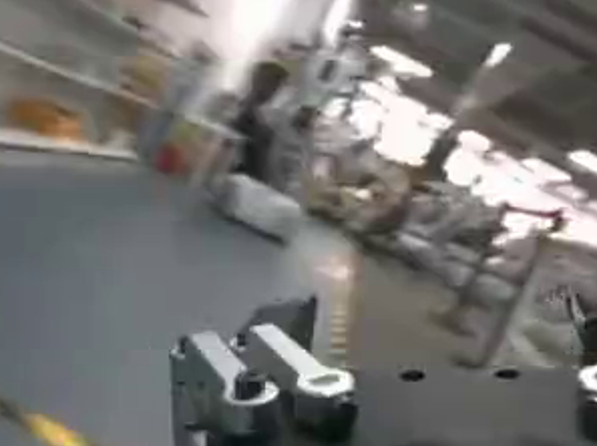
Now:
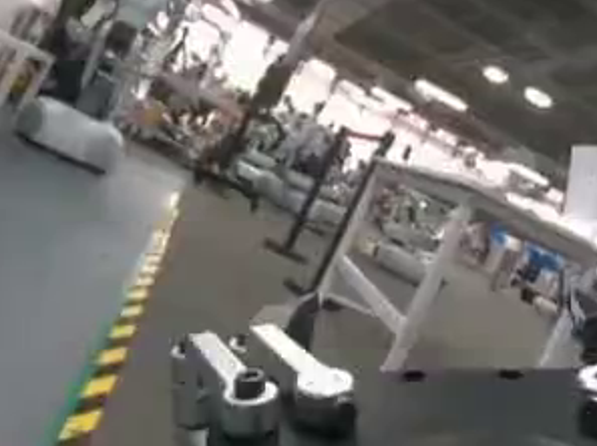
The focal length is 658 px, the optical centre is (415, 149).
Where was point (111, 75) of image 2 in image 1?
[297, 154]
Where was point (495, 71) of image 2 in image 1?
out of view
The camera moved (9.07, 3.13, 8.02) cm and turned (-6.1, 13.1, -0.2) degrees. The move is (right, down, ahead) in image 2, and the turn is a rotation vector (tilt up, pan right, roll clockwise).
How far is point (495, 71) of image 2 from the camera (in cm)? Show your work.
Same point in image 1: out of view, so can't triangulate
Estimated depth ≈ 880.2 cm
